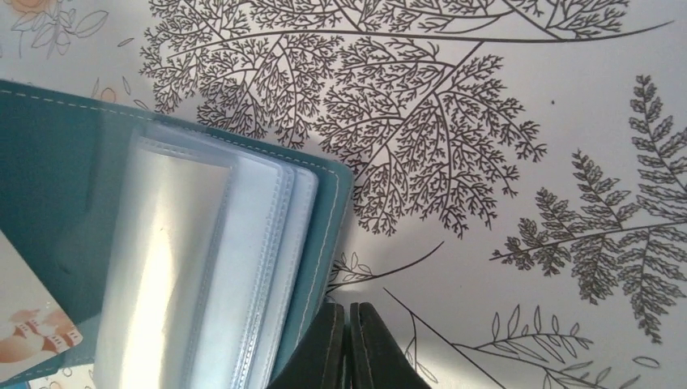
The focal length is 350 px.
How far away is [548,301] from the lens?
89mm

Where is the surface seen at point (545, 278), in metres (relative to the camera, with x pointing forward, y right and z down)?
(0.089, 0.052, 0.021)

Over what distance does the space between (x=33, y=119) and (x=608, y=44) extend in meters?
0.157

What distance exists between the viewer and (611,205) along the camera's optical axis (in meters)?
0.083

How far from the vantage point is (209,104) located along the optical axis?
0.406 feet

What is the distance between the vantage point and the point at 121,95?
0.456 ft

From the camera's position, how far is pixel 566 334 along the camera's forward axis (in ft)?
0.288

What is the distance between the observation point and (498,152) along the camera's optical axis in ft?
0.300

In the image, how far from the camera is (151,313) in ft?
0.336

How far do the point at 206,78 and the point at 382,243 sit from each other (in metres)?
0.085

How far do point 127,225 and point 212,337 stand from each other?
0.143 feet

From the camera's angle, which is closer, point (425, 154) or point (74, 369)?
point (425, 154)

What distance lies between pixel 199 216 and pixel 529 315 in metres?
0.093

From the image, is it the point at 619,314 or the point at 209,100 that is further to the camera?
the point at 209,100

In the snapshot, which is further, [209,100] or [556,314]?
[209,100]

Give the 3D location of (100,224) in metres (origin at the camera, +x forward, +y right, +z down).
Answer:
(0.117, -0.083, 0.009)

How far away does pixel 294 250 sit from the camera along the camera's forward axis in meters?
0.100

